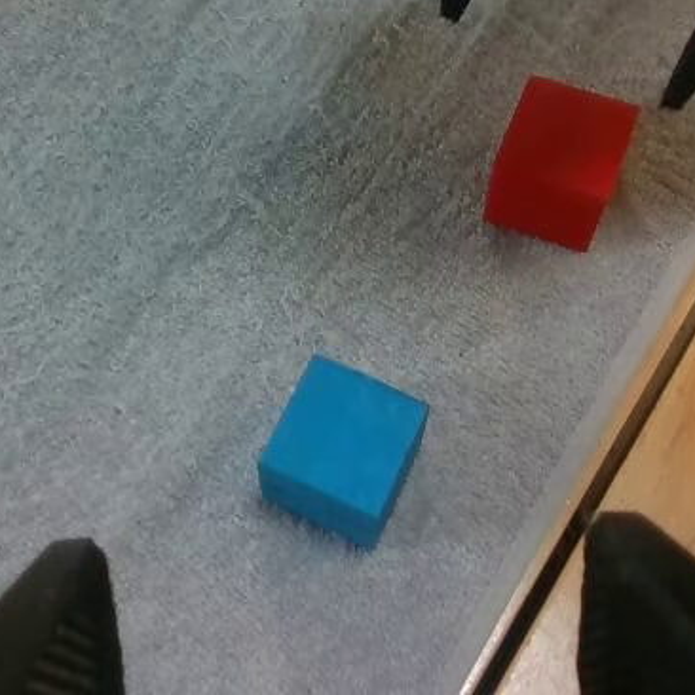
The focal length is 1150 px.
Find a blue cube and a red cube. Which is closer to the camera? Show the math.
Blue cube: pixel (340, 452), depth ≈ 34.4 cm
Red cube: pixel (568, 135), depth ≈ 39.1 cm
Comparison: 34.4 < 39.1
Answer: blue cube
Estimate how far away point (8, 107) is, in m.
0.455
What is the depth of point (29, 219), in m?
0.432
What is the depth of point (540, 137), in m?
0.392
